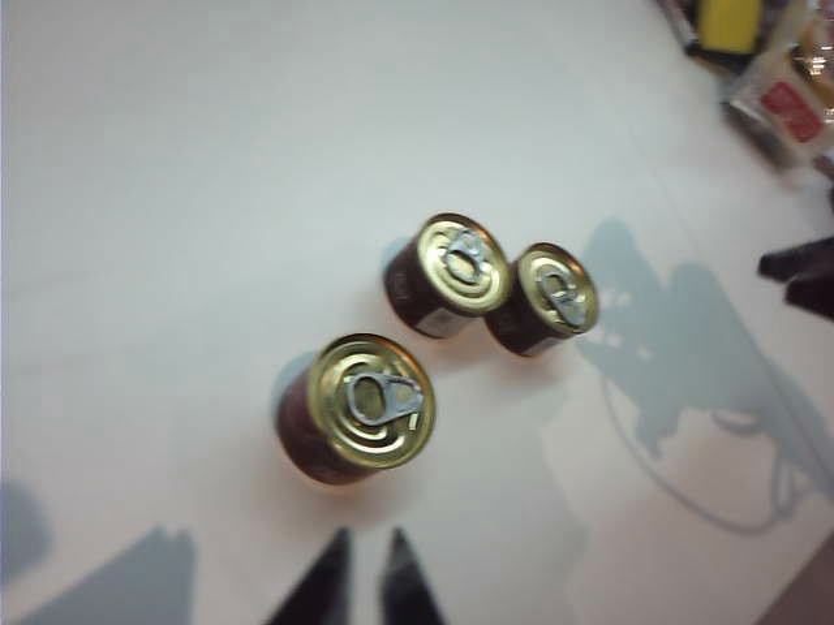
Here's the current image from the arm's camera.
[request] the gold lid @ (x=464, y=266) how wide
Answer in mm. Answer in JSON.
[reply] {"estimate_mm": 53}
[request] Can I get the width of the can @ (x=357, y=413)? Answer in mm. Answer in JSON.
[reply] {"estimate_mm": 62}
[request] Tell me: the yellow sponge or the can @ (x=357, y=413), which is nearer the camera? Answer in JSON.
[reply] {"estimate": "can"}
